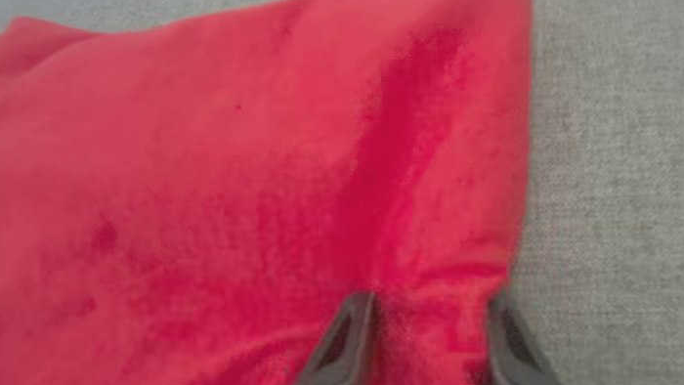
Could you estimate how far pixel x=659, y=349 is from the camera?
roughly 7.9 centimeters
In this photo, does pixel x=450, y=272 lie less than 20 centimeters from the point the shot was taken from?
yes
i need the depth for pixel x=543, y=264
roughly 9.8 centimeters
